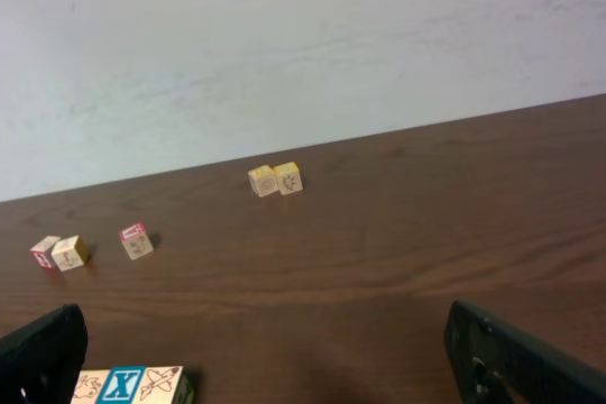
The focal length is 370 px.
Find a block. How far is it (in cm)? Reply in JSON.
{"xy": [287, 173], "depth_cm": 47.5}
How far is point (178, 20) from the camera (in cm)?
52.4
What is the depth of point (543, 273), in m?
0.287
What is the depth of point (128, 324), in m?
0.352
